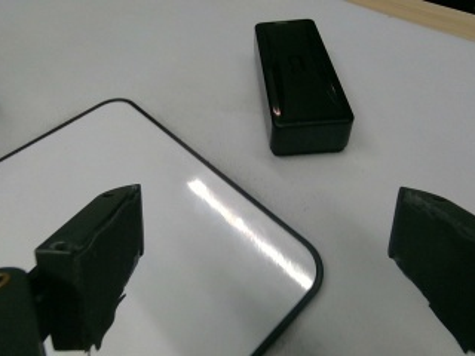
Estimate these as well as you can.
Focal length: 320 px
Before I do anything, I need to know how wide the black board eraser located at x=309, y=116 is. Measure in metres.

I'd estimate 0.047 m.

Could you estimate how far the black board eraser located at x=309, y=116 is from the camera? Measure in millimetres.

Roughly 195 mm.

